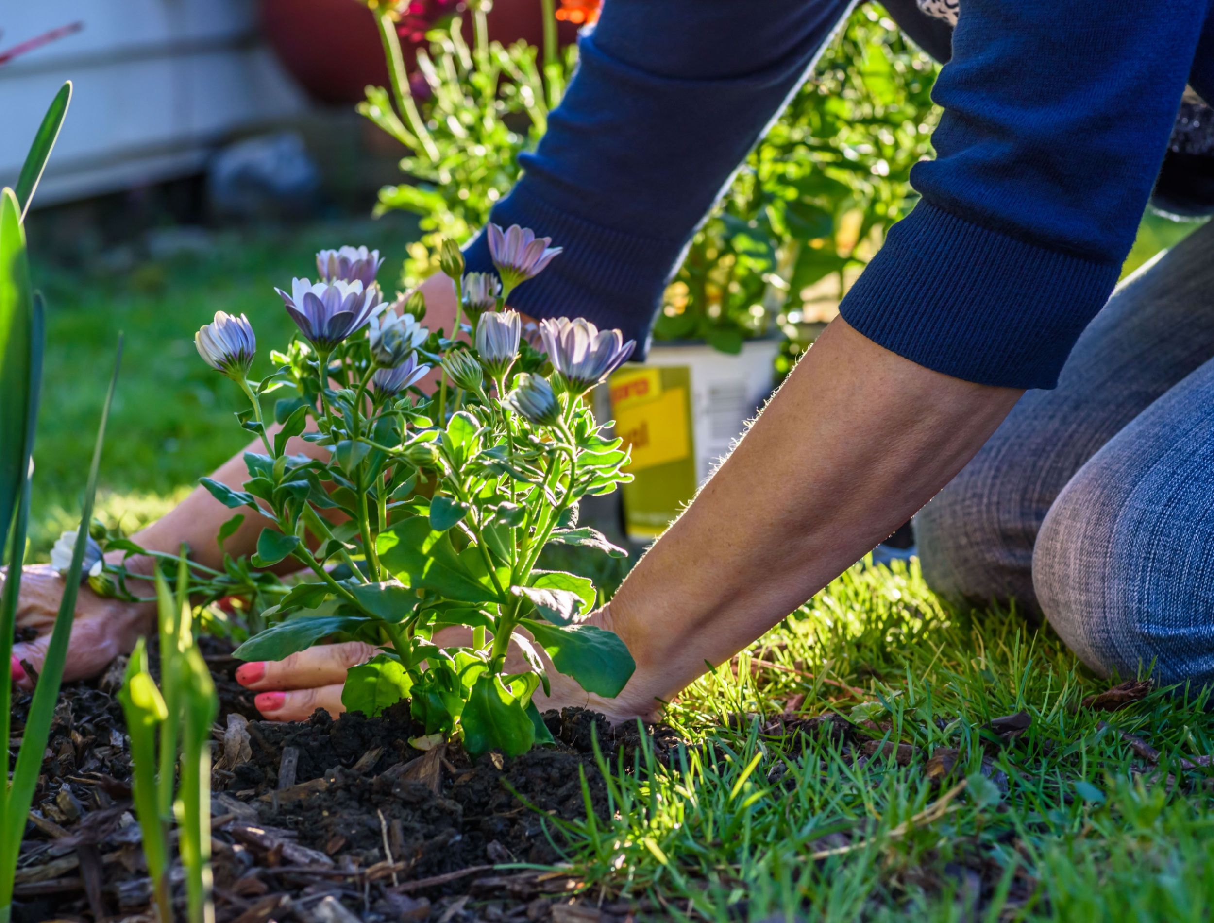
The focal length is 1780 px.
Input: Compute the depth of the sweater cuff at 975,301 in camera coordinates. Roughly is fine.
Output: 35 in
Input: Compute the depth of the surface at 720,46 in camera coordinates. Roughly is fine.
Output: 44 in
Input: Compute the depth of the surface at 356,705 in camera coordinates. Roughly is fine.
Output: 37 in
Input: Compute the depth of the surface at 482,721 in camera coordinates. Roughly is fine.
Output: 35 in
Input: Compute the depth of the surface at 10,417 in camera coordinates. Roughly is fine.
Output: 31 in
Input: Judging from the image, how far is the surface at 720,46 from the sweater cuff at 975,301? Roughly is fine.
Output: 12 in
